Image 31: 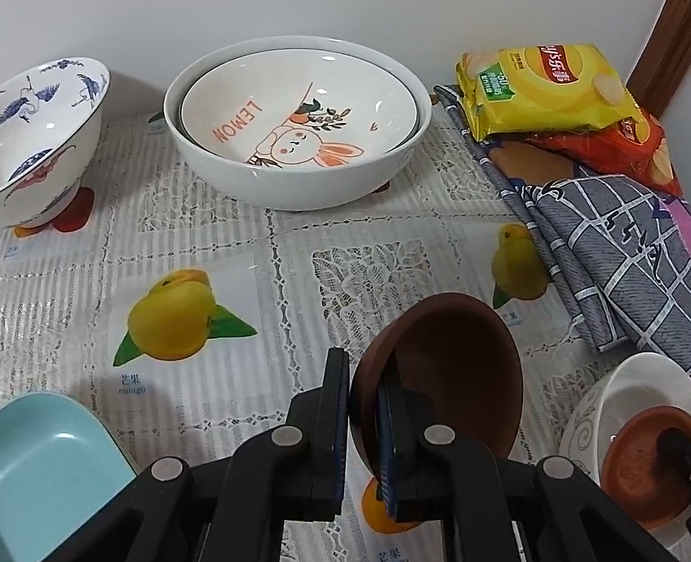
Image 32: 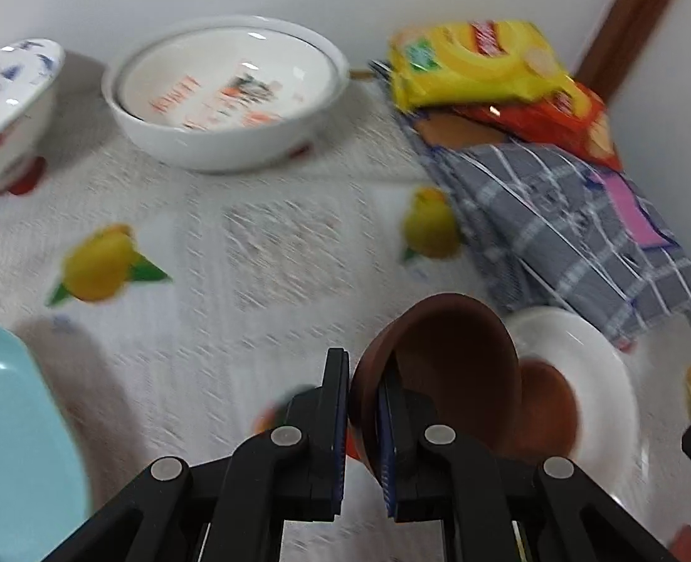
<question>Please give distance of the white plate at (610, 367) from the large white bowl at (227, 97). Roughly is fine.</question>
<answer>38 centimetres or so.</answer>
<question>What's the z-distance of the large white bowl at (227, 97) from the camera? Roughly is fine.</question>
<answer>About 32 centimetres.</answer>
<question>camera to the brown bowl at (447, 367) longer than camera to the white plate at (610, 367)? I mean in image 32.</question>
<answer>No.</answer>
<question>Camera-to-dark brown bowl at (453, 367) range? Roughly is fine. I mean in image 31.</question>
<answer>14 centimetres.</answer>
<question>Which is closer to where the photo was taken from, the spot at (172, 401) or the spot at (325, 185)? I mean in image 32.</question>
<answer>The spot at (172, 401) is closest.</answer>
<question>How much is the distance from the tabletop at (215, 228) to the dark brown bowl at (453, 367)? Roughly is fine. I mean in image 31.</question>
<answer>Approximately 19 centimetres.</answer>
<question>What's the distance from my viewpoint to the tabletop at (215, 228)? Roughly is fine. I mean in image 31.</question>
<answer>Depth: 26 centimetres.</answer>
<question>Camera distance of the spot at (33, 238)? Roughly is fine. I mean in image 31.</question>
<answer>Depth: 23 centimetres.</answer>
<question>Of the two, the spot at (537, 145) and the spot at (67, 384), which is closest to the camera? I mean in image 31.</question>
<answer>Going with the spot at (67, 384).</answer>
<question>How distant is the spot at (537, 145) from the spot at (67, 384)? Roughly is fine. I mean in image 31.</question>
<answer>About 45 centimetres, straight-line.</answer>
